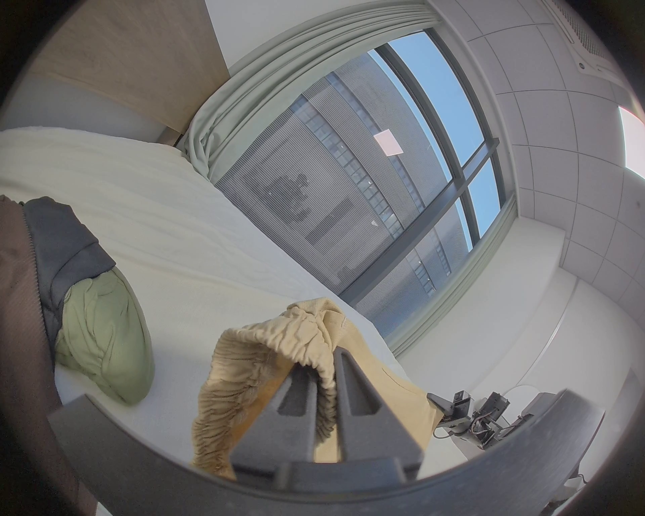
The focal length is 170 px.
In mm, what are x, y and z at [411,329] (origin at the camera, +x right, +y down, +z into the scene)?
(914, 722, 1580)

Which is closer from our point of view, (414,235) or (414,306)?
(414,235)

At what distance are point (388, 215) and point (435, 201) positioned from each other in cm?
54.3

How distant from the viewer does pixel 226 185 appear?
36.87 inches

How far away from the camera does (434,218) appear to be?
1.316 m

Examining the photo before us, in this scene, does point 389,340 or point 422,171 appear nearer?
point 422,171

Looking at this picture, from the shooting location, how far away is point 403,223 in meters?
1.416

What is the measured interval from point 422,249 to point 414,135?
3.212 ft

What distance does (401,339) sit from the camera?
1594mm

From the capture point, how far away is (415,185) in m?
1.294

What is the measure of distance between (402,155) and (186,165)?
4.617 ft

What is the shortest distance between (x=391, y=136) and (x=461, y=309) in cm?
196.1

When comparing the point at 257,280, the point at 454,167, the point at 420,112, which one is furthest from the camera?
the point at 454,167

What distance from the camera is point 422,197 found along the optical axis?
4.469ft

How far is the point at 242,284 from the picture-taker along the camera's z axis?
399mm

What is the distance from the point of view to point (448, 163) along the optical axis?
1.281m

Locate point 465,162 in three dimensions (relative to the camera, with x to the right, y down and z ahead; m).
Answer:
(1.507, -1.014, 1.354)

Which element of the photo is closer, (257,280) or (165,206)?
(165,206)

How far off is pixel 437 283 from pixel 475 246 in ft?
2.035

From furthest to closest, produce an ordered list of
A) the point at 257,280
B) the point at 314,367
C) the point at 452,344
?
the point at 452,344
the point at 257,280
the point at 314,367

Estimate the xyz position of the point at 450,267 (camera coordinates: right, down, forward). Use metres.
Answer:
(1.438, 0.097, 1.679)

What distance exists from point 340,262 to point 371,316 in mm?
637

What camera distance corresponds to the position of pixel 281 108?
730 mm
